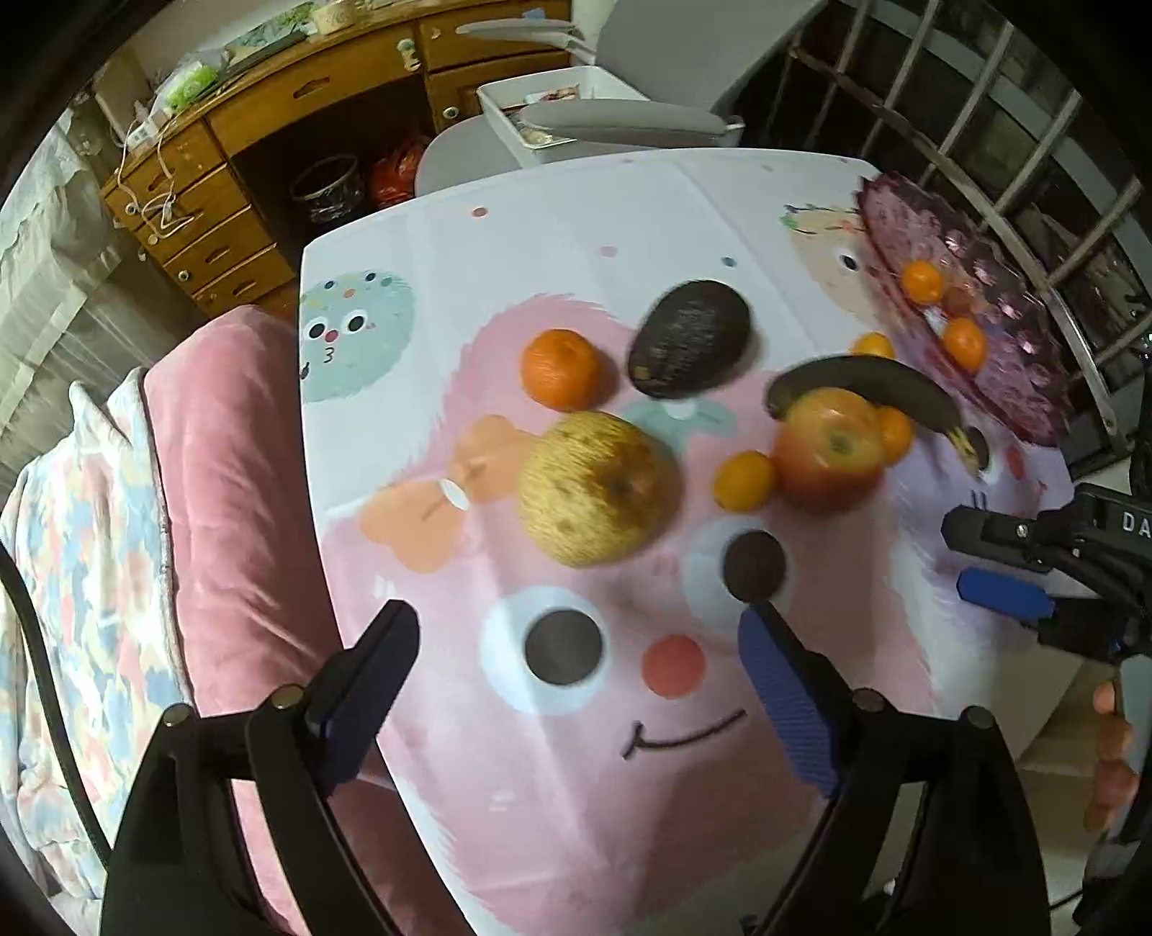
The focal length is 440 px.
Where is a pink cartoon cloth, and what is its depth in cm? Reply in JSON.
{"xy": [647, 719], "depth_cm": 20.5}
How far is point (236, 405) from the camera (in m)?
0.407
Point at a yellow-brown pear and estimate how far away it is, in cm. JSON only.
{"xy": [597, 490], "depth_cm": 17.8}
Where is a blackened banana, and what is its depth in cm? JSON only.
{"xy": [870, 389], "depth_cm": 22.2}
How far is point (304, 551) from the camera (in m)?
0.439
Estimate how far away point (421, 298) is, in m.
0.273
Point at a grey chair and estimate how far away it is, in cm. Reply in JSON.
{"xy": [626, 122], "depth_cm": 32.2}
